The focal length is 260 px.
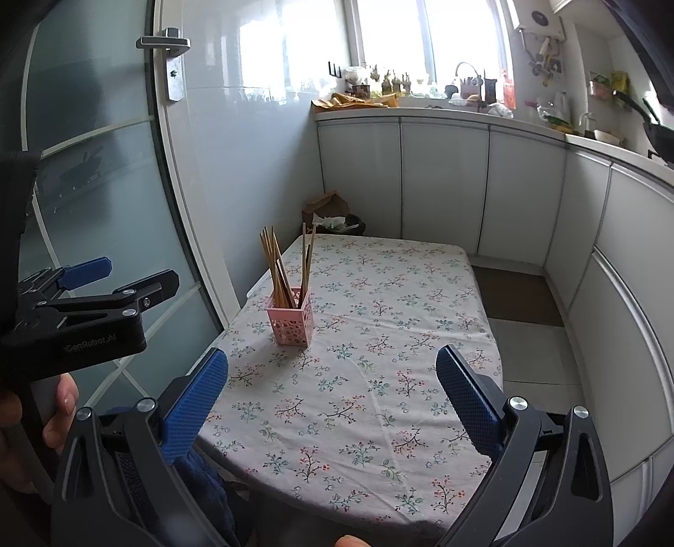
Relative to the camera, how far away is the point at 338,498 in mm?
261

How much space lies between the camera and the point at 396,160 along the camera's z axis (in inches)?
42.37

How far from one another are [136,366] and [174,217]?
30.2 cm

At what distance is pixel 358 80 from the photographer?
1.327 metres

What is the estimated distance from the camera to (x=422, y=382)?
0.418 m

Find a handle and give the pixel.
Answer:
[169, 46]

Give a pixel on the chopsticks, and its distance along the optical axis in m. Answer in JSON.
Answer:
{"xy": [280, 269], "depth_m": 0.523}

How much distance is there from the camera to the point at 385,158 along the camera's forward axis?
3.579 ft

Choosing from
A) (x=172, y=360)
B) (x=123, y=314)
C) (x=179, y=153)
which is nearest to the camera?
(x=123, y=314)

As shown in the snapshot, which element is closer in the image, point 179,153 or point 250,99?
point 179,153

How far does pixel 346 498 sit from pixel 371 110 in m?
1.277

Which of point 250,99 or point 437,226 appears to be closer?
point 250,99

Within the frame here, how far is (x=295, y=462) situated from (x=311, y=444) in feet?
0.130

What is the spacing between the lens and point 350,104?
3.276 feet

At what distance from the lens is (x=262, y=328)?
0.573 metres

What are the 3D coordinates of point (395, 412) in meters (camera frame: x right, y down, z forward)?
(0.102, 0.218, 0.375)

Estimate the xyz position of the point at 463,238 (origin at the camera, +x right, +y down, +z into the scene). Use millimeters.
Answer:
(642, -197, 1153)

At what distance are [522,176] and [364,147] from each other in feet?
2.488

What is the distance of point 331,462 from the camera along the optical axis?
31.3 centimetres
